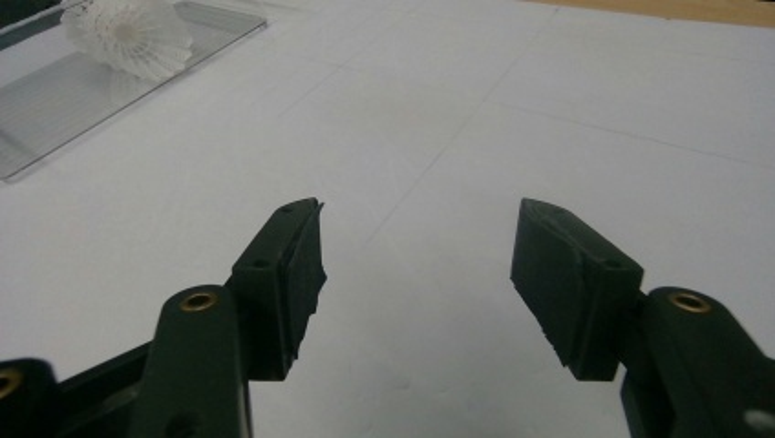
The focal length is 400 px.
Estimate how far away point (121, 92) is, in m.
0.326
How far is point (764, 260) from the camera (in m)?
0.163
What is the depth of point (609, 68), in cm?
26.6
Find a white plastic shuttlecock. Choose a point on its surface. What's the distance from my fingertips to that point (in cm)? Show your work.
Where the fingertips would meet: at (418, 242), depth ≈ 11.2 cm
White plastic shuttlecock: at (130, 31), depth ≈ 32.9 cm
Ahead = object depth − fingertip depth = 32.9 − 11.2 = 21.7 cm
Right of the fingertips ≈ -22.3 cm
Down from the fingertips ≈ -16.3 cm
Total distance = √(ahead² + right² + down²) = √(21.7² + (-22.3)² + (-16.3)²) = 35.1 cm
